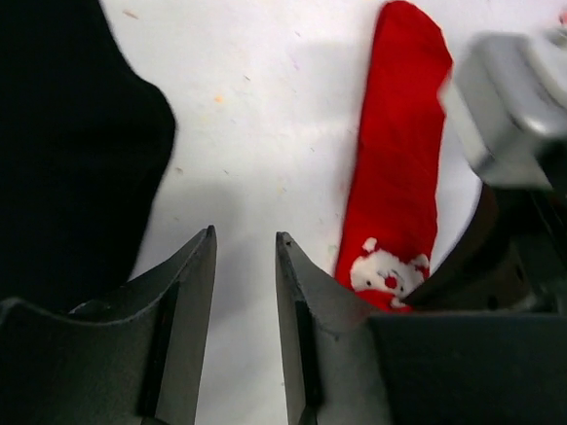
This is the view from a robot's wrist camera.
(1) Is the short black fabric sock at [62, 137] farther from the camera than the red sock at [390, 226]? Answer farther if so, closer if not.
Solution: closer
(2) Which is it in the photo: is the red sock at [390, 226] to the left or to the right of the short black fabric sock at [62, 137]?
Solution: right
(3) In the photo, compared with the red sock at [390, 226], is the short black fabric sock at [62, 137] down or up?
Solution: up
